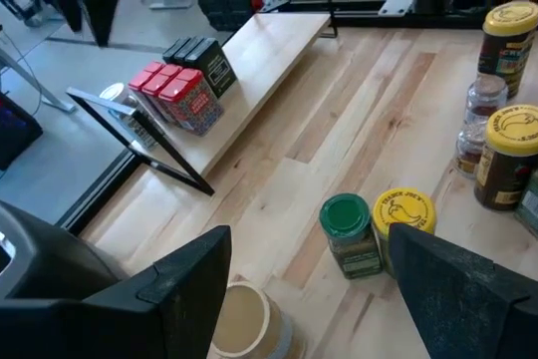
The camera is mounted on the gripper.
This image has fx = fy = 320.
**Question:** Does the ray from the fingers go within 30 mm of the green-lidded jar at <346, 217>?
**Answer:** no

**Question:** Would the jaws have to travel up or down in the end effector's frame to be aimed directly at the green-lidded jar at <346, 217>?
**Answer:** down

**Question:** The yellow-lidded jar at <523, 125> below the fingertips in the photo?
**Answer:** no

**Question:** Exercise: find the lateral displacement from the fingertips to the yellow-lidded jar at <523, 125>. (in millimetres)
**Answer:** 197 mm right

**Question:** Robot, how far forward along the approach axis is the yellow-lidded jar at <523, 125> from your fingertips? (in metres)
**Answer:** 0.172 m

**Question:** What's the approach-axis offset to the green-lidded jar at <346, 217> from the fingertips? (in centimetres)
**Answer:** 15.5 cm

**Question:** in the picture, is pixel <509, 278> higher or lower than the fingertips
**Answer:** lower

